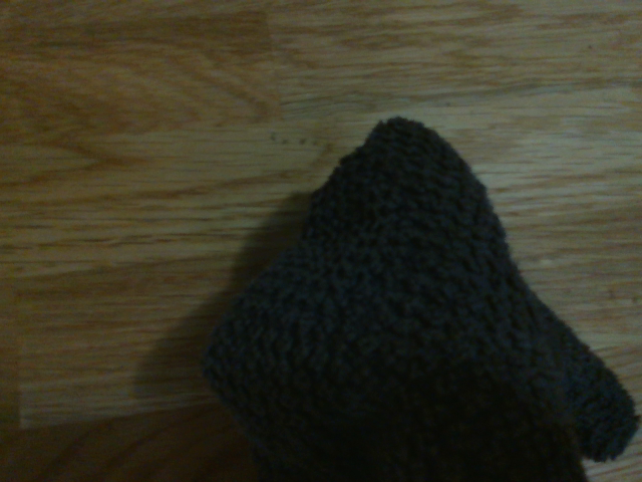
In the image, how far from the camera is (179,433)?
0.197 metres

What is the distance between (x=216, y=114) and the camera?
22.9 centimetres

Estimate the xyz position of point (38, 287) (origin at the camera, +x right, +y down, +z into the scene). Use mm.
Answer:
(-95, 18, 206)

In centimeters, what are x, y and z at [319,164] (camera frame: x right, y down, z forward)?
(-0.1, -2.7, 22.6)

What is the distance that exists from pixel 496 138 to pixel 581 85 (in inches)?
1.75

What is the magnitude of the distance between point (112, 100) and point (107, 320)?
81 millimetres

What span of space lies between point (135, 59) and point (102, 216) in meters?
0.063

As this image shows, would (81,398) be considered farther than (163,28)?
No

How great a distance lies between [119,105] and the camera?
0.226 m

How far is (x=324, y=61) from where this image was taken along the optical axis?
0.240 metres

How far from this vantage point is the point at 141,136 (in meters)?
0.223

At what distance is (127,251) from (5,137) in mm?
62

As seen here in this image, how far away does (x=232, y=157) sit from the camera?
224 mm

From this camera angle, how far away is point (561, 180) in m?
0.234

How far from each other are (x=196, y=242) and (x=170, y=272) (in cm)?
1.4

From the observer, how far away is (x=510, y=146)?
0.236 meters

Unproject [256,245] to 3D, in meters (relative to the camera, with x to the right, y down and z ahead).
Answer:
(-0.023, 0.004, 0.216)

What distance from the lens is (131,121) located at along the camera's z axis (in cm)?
22.5

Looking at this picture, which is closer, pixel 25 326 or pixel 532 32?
pixel 25 326

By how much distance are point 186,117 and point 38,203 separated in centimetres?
6.0
